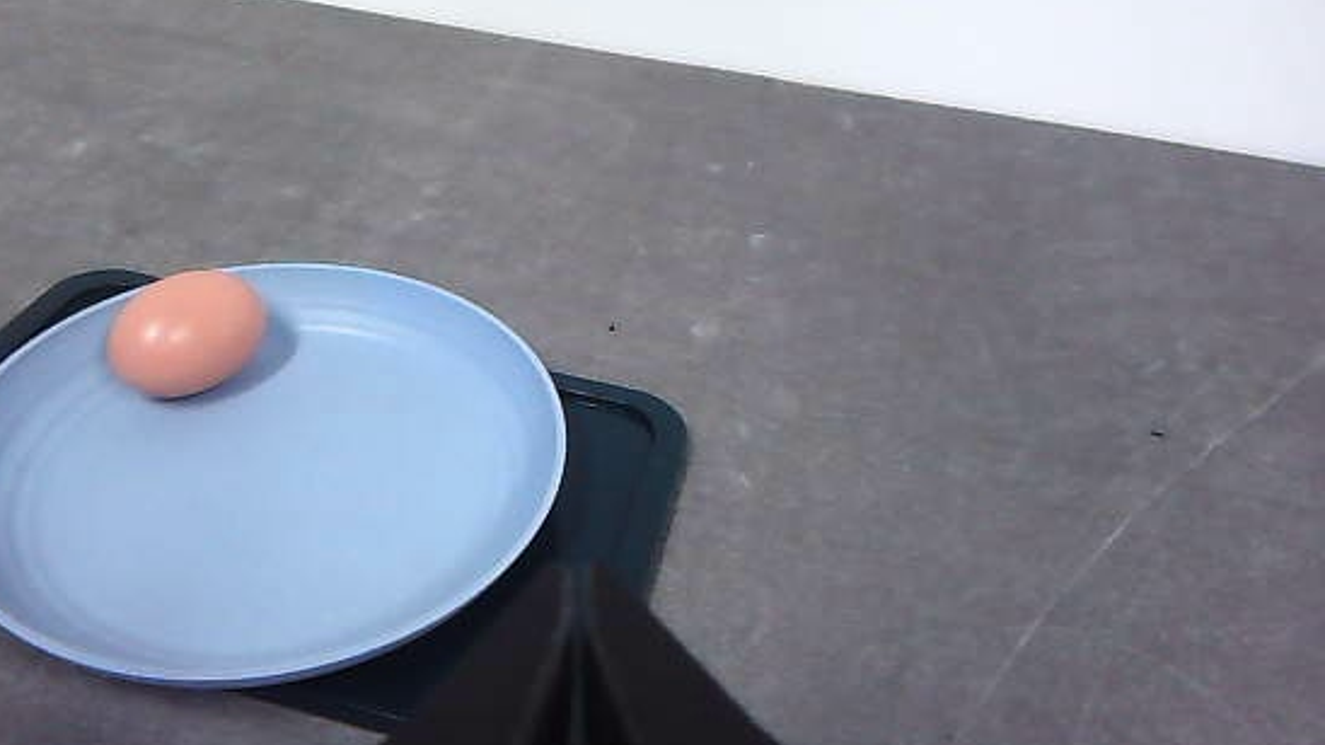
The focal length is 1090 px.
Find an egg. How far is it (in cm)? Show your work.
Location: (194, 325)
Edges: (172, 275), (201, 390)
Apparent size = sqrt((201 - 172)^2 + (390 - 275)^2) = 119 px
Real size ≈ 4.4 cm
Depth = focal length * real size / apparent size = 1090 * 4.4 / 119 = 40.3 cm
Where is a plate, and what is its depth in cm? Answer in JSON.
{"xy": [274, 528], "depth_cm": 36.2}
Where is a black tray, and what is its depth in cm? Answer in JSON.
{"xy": [608, 518], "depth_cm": 38.2}
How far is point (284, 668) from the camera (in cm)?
29.5
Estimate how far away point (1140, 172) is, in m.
0.631
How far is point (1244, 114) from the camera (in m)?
0.645
